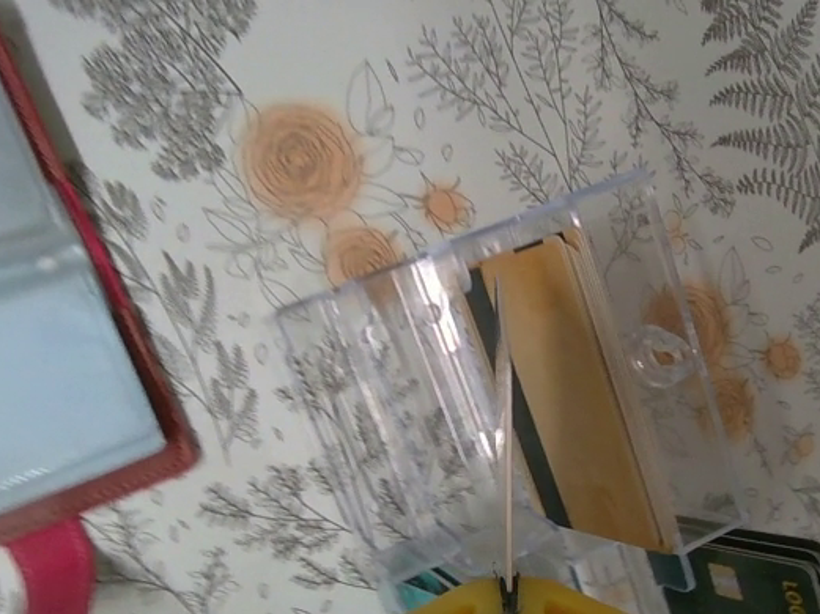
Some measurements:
Going straight to the tan-gold card at 583,395 from the black card at 764,605, does the wrist move toward the image's left or right side?
left

Is the black card at 764,605's pixel x-coordinate less than half the image width?
no

